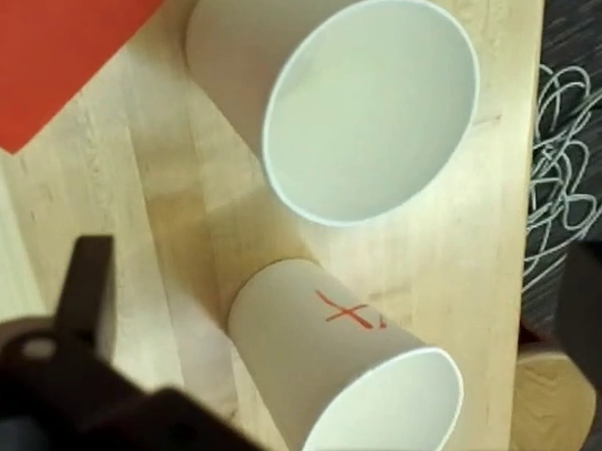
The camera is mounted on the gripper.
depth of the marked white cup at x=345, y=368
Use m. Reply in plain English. The depth of the marked white cup at x=345, y=368 is 0.329m.
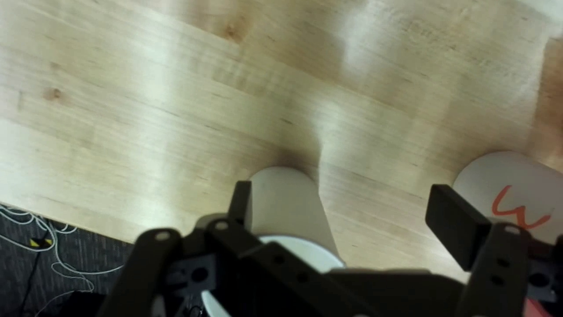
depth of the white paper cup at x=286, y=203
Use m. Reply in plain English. The depth of the white paper cup at x=286, y=203 is 0.170m.
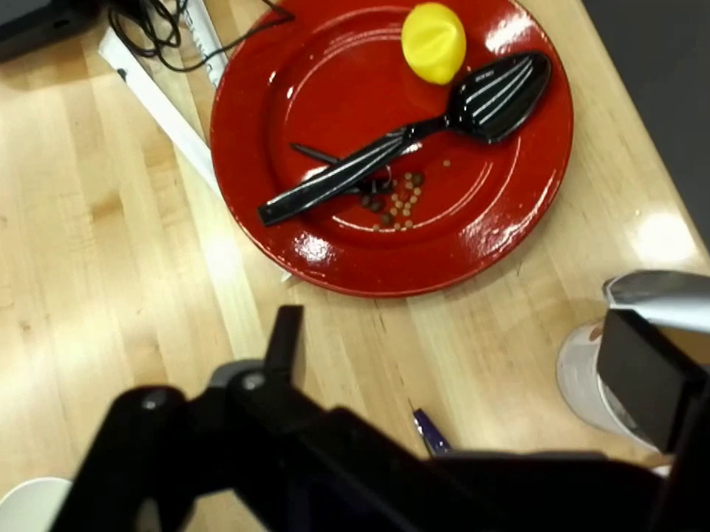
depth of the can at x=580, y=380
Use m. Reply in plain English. The depth of the can at x=580, y=380 is 0.327m.
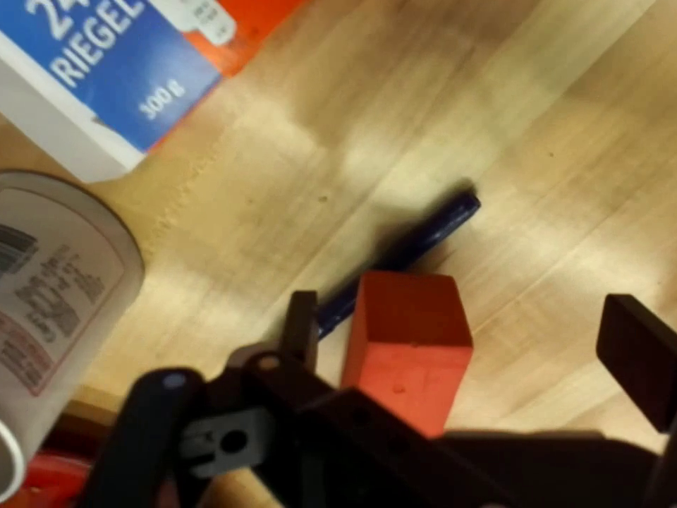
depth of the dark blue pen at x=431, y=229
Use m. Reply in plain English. The depth of the dark blue pen at x=431, y=229 is 0.191m.
